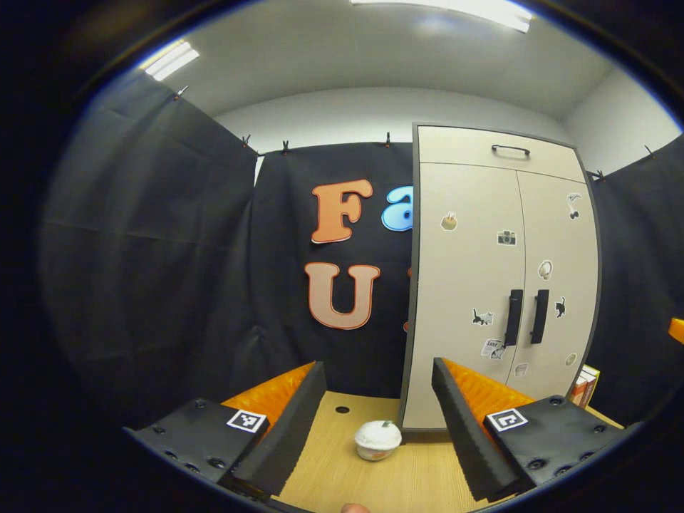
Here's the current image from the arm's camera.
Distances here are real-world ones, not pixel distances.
Straight-line distance, point [404, 183] to point [365, 360]: 98 cm.
The distance of point [473, 130] from point [384, 174] is about 57 cm.
From the viewpoint of this photo, point [473, 130] is 49 cm away.
Of point [472, 238] and point [365, 360], the one sitting further away is point [365, 360].
